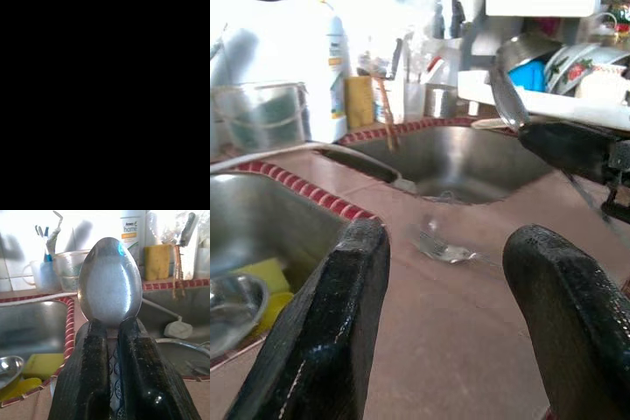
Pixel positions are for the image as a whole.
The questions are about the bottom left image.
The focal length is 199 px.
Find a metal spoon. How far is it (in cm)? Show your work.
Pixel: (110, 282)
Edges: (109, 325), (112, 237)
Apparent size = √((112 - 109)² + (325 - 237)²) = 88 px
Actual size ≈ 5.2 cm
Depth = focal length × actual size / apparent size = 199 × 5.2 / 88 = 11.8 cm
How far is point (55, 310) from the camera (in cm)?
47.7
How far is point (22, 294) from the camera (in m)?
0.521
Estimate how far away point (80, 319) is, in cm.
35.6
